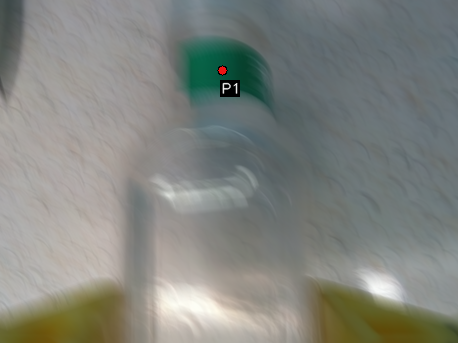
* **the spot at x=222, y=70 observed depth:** 3.7 inches
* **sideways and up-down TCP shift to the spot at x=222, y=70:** right 0.1 inches and up 2.5 inches
